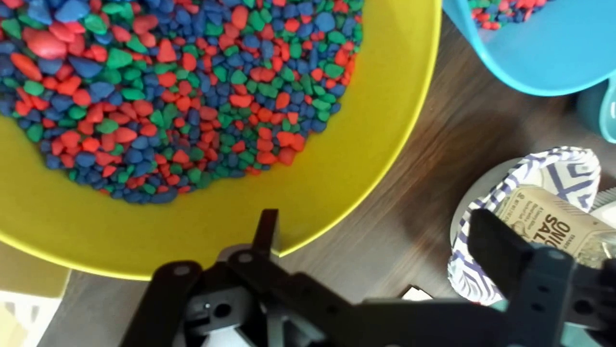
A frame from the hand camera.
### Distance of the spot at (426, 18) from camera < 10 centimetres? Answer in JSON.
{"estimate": false}

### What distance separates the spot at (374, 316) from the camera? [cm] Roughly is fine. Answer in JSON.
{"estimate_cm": 8}

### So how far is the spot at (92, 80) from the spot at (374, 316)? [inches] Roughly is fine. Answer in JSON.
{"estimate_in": 6}

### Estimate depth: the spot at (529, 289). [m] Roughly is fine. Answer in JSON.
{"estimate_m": 0.09}

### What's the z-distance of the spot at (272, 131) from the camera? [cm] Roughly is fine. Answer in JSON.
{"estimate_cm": 19}

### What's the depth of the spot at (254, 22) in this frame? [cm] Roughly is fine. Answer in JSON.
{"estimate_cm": 17}

